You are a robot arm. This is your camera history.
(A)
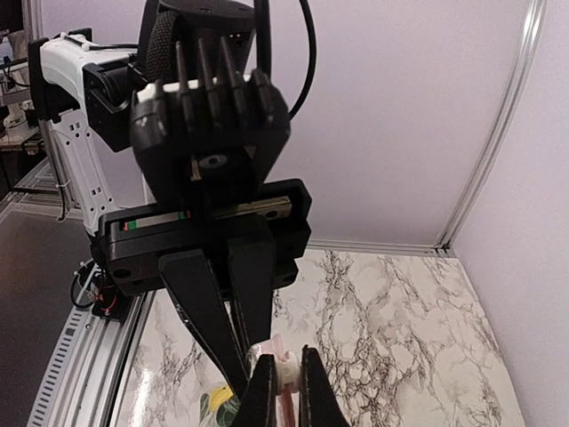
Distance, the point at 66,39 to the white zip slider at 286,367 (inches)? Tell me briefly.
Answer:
They're about 16.1 inches apart.
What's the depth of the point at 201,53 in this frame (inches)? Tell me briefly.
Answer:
It's about 2.4 inches away.
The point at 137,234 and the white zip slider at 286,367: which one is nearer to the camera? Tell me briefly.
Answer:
The white zip slider at 286,367 sits closer.
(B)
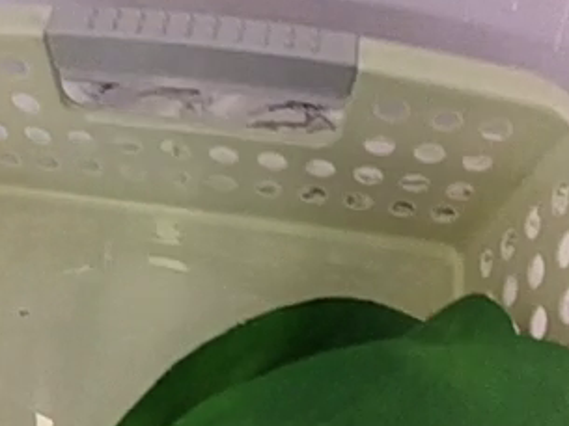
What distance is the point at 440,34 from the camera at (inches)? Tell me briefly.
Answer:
Looks like 9.3 inches.
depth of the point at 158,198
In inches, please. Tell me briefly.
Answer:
The point at 158,198 sits about 8.6 inches away.
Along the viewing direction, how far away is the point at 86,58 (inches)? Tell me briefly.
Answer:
Approximately 6.2 inches.
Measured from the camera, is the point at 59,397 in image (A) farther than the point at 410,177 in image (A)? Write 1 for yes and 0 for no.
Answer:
0
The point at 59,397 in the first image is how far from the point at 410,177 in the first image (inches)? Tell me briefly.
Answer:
32.2 inches
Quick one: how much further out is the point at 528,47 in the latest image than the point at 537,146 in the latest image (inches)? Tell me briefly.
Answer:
Just about 2.7 inches.
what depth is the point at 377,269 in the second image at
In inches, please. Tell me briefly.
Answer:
Approximately 8.7 inches.
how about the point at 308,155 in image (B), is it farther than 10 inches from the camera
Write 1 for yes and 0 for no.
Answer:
0
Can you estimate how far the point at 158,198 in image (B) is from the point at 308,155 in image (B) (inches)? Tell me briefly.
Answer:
~2.3 inches
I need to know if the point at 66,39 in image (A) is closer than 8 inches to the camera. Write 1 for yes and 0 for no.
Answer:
0
